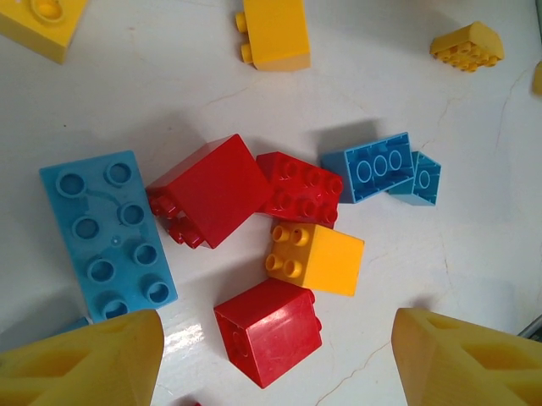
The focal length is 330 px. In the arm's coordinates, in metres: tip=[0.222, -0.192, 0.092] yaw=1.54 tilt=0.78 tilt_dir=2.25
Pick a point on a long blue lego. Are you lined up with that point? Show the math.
Long blue lego: at (96, 194)
Going straight down, the gripper lands at: (178, 281)
Gap right in the image: about -0.038 m
Gap up in the image: about 0.039 m
Image right, in the arm's axes = (cos(yaw), sin(yaw)) = (cos(1.54), sin(1.54)) = (0.031, 1.000)
Image up, in the arm's axes = (-sin(yaw), cos(yaw)) = (-1.000, 0.031)
Move = gap right * image right + gap up * image up = -0.038 * (0.031, 1.000) + 0.039 * (-1.000, 0.031) = (-0.040, -0.037) m
Target = tip + move = (0.222, -0.192) + (-0.040, -0.037) = (0.182, -0.229) m
Length of the move = sqrt((-0.040)^2 + (-0.037)^2) = 0.054 m
Lined up (within 0.02 m)? 0.054 >= 0.02, so no
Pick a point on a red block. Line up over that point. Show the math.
Red block: at (269, 326)
Going straight down, the gripper lands at: (178, 281)
Gap right in the image: about 0.030 m
Gap up in the image: about -0.019 m
Image right, in the arm's axes = (cos(yaw), sin(yaw)) = (cos(1.54), sin(1.54)) = (0.031, 1.000)
Image up, in the arm's axes = (-sin(yaw), cos(yaw)) = (-1.000, 0.031)
Move = gap right * image right + gap up * image up = 0.030 * (0.031, 1.000) + (-0.019) * (-1.000, 0.031) = (0.020, 0.029) m
Target = tip + move = (0.222, -0.192) + (0.020, 0.029) = (0.242, -0.163) m
Length of the move = sqrt(0.020^2 + 0.029^2) = 0.035 m
Lined up before moving (within 0.02 m)? 0.035 >= 0.02, so no
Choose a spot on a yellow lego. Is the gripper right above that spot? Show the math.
Yellow lego: at (313, 257)
Going straight down, the gripper lands at: (178, 281)
Gap right in the image: about 0.056 m
Gap up in the image: about 0.010 m
Image right, in the arm's axes = (cos(yaw), sin(yaw)) = (cos(1.54), sin(1.54)) = (0.031, 1.000)
Image up, in the arm's axes = (-sin(yaw), cos(yaw)) = (-1.000, 0.031)
Move = gap right * image right + gap up * image up = 0.056 * (0.031, 1.000) + 0.010 * (-1.000, 0.031) = (-0.008, 0.056) m
Target = tip + move = (0.222, -0.192) + (-0.008, 0.056) = (0.214, -0.136) m
Length of the move = sqrt((-0.008)^2 + 0.056^2) = 0.057 m
Lined up (within 0.02 m)? 0.057 >= 0.02, so no
